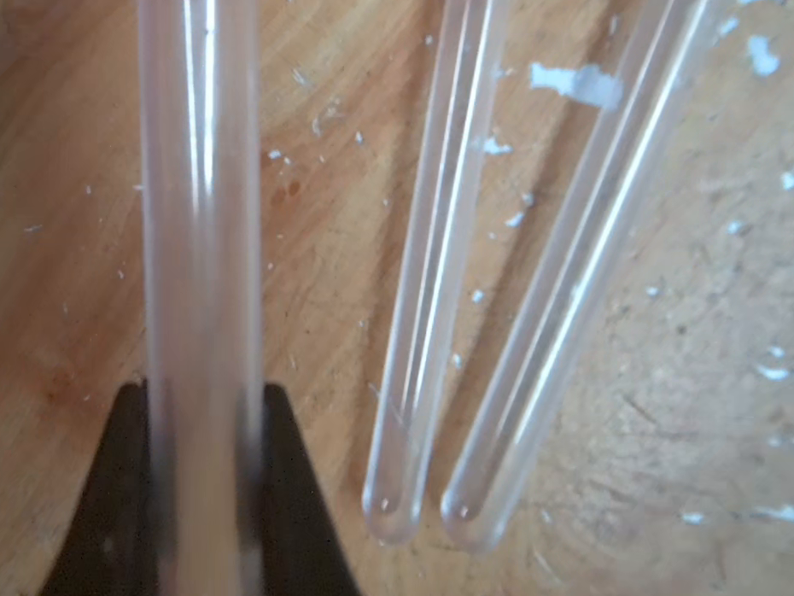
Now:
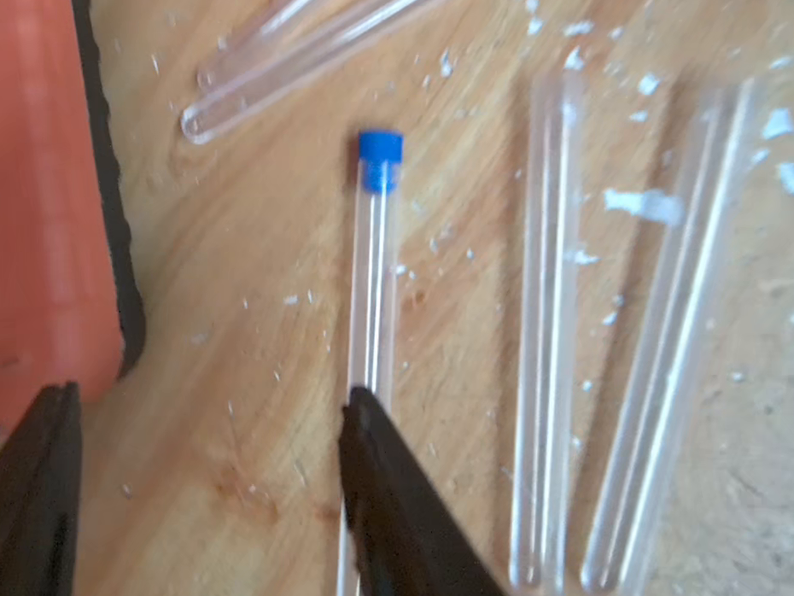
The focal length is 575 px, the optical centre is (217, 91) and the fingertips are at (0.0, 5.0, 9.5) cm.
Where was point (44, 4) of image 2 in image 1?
out of view
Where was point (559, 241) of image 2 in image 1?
[467, 125]
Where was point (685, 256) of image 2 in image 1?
[616, 149]
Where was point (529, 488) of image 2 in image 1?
[396, 408]
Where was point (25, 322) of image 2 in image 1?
out of view
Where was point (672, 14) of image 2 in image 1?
out of view
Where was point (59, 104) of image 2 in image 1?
out of view
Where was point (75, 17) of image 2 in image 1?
out of view
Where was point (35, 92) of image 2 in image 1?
out of view
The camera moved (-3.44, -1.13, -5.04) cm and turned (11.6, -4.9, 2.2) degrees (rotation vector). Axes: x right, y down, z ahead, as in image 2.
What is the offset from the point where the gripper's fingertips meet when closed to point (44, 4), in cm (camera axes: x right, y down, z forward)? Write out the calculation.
In image 1: out of view, so can't triangulate
Estimated depth: about 23.5 cm
Right of the camera: about -7.1 cm
Down from the camera: about -3.3 cm
Offset = (right, down, depth) - fingertips = (-7.1, -3.3, 23.5) - (0.0, 5.0, 9.5) = (-7.1, -8.3, 14.0) cm
Between the fingers? no
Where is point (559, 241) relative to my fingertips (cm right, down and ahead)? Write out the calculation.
In image 1: (467, 125)
Lens distortion: small
Without the rotation = (467, 125) rotated by (-11.6, 4.9, -2.2) degrees = (541, 238)
Parallax in x = 541 - 559 = -18 px
Pixels from centre = 541 - 217 = 324 px
Depth = (focal length * move right - pixels from centre * move ahead) / parallax = (575 * (-3.44) - 324 * (-5.04)) / (-18) = (-1978 - (-1632.96)) / (-18) = -345.04 / (-18) = 19.2 cm
Right of the camera: about 11.4 cm
Down from the camera: about 4.7 cm
Offset = (right, down, depth) - fingertips = (11.4, 4.7, 19.2) - (0.0, 5.0, 9.5) = (11.4, -0.3, 9.7) cm
Between the fingers? no
